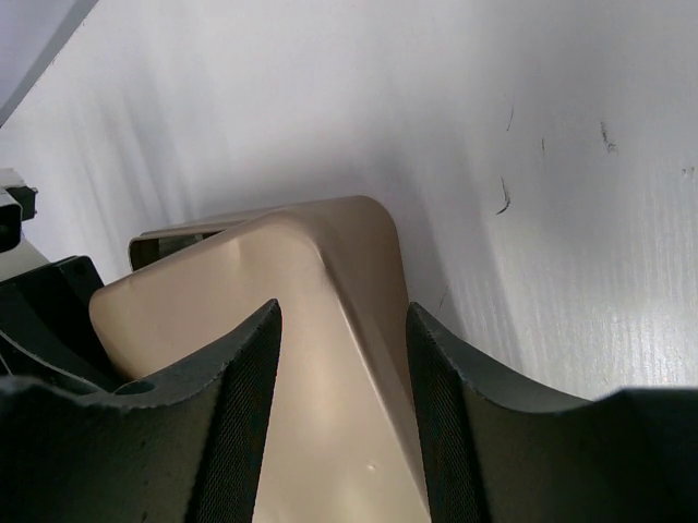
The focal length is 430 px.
which one is more distant pixel x=525, y=371 or pixel x=200, y=86 Answer: That's pixel x=200, y=86.
i need the depth for pixel x=29, y=467
Give it in inches. Answer: Approximately 1.4 in.
Tell me the distance between the camera and pixel x=404, y=184. Give it in inches. Answer: About 7.9 in from the camera.
